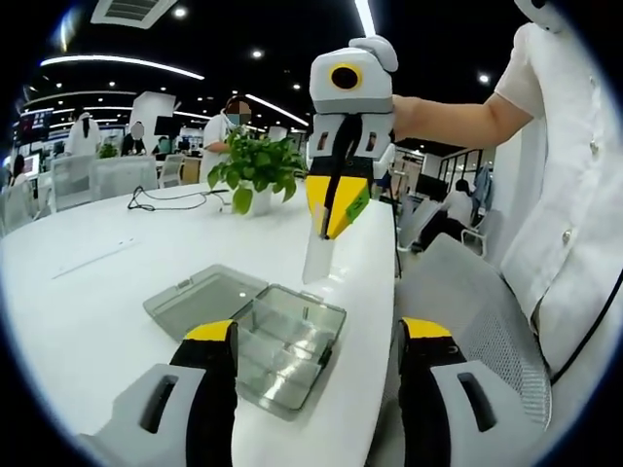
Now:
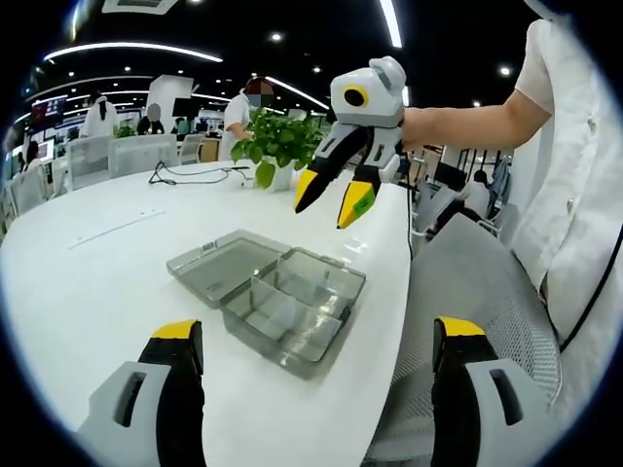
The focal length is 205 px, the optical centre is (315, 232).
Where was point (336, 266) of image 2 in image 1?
[315, 302]
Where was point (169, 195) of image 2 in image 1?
[148, 221]
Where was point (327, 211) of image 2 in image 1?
[304, 238]
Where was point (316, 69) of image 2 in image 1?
[296, 86]
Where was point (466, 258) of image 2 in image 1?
[452, 282]
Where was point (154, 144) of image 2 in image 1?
[135, 165]
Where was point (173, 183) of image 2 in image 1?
[152, 209]
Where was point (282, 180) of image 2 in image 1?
[261, 204]
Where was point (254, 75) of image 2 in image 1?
[235, 93]
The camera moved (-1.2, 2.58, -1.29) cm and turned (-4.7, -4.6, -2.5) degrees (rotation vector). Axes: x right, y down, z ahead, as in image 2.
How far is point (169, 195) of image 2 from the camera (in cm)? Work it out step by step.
In image 1: (148, 221)
Lens distortion: too large to triangulate
Depth by eye: about 52.0 cm
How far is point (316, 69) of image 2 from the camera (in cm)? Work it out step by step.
In image 1: (296, 86)
Lens distortion: too large to triangulate
Depth by eye: about 347.9 cm
